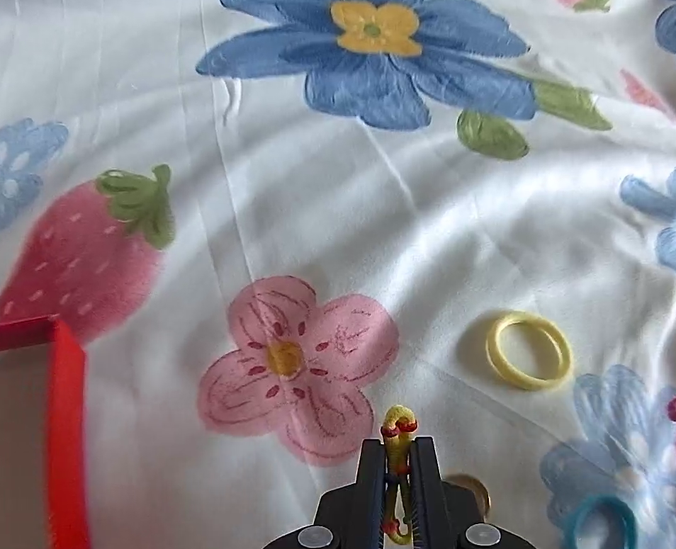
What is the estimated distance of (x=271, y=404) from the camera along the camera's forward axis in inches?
6.39

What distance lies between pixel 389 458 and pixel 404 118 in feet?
0.731

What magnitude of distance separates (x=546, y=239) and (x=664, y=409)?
0.350 ft

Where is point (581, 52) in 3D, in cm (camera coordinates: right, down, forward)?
(24.8, -25.3, 37.6)

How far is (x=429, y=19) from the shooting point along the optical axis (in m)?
0.345

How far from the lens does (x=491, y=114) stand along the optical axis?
29.2 centimetres

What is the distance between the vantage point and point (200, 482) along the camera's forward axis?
140 millimetres

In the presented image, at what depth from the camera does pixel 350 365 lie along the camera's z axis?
171 mm

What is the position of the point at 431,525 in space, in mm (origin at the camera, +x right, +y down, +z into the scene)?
(18, 49, 74)

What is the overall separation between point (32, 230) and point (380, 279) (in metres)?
0.206

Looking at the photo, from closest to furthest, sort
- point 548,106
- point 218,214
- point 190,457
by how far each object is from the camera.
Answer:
1. point 190,457
2. point 218,214
3. point 548,106

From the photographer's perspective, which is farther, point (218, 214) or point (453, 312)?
point (218, 214)

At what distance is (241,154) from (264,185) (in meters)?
0.031

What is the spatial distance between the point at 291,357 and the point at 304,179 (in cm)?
9.9

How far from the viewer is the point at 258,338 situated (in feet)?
0.586

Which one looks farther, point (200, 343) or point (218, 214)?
point (218, 214)

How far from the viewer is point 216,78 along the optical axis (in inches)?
11.27

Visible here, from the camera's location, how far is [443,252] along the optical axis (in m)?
0.201

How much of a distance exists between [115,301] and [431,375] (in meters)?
0.148

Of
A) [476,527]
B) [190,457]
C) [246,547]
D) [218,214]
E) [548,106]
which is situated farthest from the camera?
[548,106]

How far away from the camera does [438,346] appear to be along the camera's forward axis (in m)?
0.174

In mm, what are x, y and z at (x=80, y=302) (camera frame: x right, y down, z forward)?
(-127, 9, 188)

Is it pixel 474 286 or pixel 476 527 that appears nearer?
pixel 476 527
